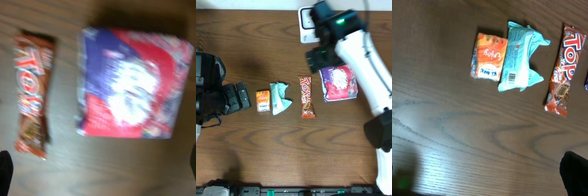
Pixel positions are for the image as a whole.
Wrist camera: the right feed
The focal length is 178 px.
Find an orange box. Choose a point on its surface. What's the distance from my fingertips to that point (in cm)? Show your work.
Where the fingertips would meet: pixel (473, 161), depth ≈ 9.5 cm
Orange box: pixel (489, 57), depth ≈ 29.7 cm
Forward = object depth - fingertip depth = 29.7 - 9.5 = 20.2 cm
Right of the fingertips ≈ 2.5 cm
Down from the fingertips ≈ -10.2 cm
Total distance = √(forward² + right² + down²) = √(20.2² + 2.5² + (-10.2)²) = 22.8 cm
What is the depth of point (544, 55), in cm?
35.7
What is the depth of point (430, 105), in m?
0.324
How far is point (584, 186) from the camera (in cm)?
7.6
